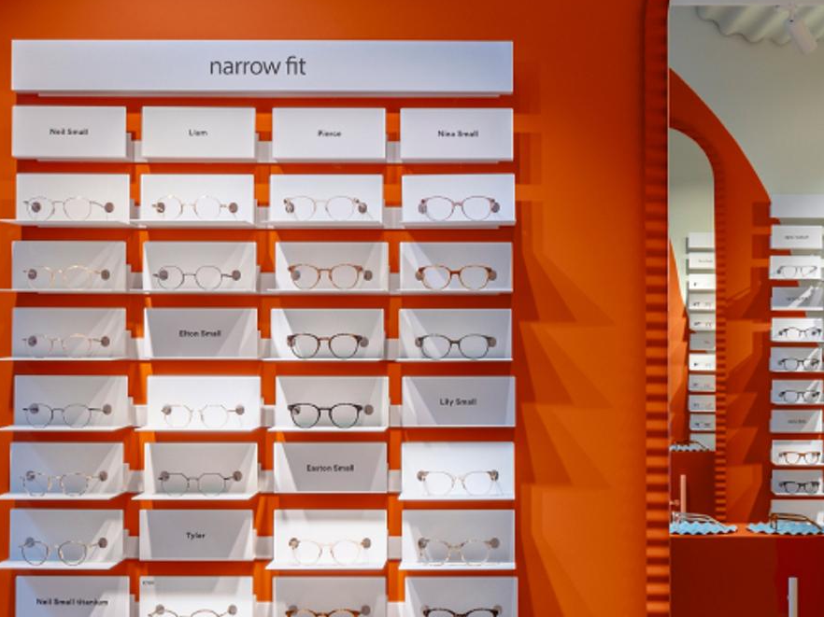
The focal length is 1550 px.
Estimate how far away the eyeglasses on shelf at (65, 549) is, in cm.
316.2
